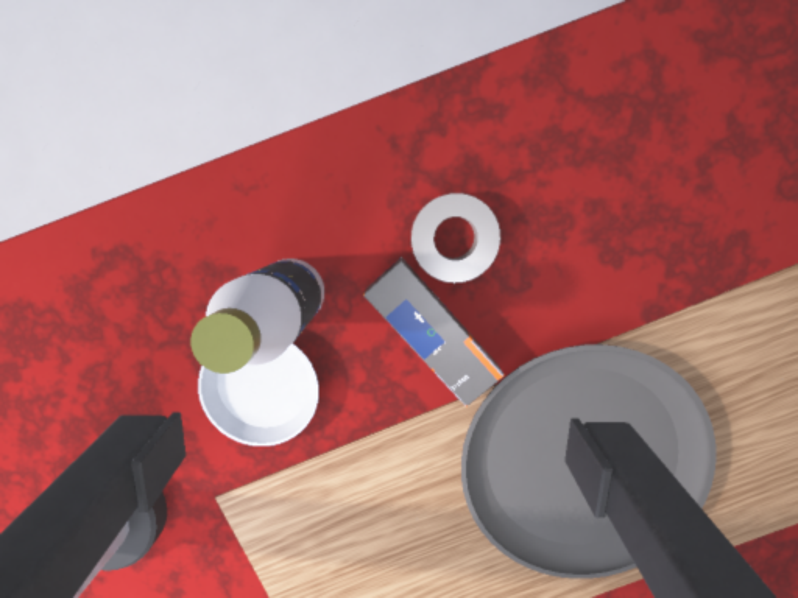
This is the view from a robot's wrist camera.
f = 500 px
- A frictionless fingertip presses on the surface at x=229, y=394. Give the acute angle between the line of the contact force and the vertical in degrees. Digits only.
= 1
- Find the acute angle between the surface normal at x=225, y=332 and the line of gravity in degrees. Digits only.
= 0
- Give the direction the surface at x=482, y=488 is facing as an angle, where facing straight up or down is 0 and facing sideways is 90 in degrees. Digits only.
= 22
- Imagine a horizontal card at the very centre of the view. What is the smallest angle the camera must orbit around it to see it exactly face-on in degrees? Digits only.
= 11
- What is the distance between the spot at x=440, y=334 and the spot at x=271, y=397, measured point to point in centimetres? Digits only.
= 14.6
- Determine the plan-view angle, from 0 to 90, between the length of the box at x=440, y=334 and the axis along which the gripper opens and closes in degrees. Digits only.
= 47
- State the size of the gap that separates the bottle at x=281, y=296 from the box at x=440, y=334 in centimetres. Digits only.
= 3.2
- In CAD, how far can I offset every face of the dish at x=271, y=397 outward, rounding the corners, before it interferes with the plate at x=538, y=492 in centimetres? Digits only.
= 11.8
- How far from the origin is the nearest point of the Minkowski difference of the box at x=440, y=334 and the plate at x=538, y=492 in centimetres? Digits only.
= 0.6
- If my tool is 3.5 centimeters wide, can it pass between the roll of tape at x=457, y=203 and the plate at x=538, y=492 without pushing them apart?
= yes
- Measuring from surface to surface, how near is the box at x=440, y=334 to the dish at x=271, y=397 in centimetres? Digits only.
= 6.6
